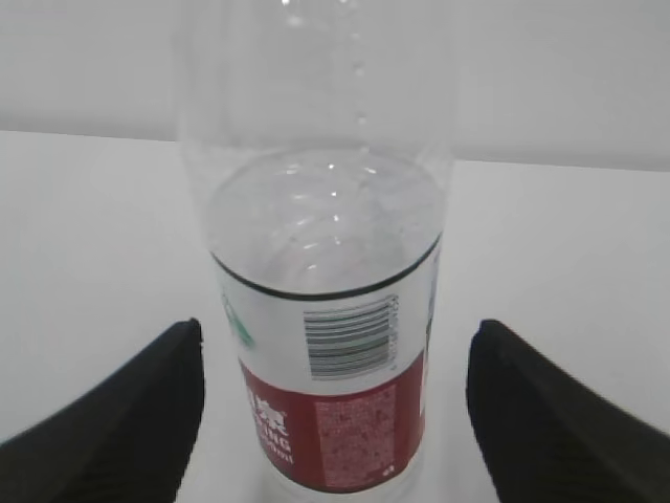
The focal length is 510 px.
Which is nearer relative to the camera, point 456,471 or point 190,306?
point 456,471

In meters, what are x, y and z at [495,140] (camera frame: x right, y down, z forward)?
(0.121, -0.070, 0.394)

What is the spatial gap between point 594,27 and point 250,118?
10.11 inches

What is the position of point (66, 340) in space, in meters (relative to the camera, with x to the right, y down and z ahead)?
(-0.141, 0.056, 0.270)

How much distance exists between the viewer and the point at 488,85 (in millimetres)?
369

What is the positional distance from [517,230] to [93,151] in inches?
13.26

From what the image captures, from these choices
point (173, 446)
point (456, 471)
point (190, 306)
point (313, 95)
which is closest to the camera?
point (173, 446)

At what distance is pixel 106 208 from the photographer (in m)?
0.363

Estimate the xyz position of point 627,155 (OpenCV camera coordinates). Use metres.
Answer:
(0.214, -0.057, 0.382)

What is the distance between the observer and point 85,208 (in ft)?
1.194

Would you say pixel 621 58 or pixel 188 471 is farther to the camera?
pixel 621 58

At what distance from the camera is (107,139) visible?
441 mm

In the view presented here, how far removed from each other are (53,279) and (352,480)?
0.757ft

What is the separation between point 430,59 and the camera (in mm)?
366

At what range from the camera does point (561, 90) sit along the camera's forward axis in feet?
1.187

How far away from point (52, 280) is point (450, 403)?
0.778 ft

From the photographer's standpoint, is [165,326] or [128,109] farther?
[128,109]

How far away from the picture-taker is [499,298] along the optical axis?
0.277 meters

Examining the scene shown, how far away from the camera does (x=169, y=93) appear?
1.398ft

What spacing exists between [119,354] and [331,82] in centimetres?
24.3

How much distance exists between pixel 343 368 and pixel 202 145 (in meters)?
0.340

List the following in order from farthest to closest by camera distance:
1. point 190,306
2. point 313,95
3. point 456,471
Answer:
point 313,95 → point 190,306 → point 456,471

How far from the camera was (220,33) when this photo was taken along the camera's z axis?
0.384 meters
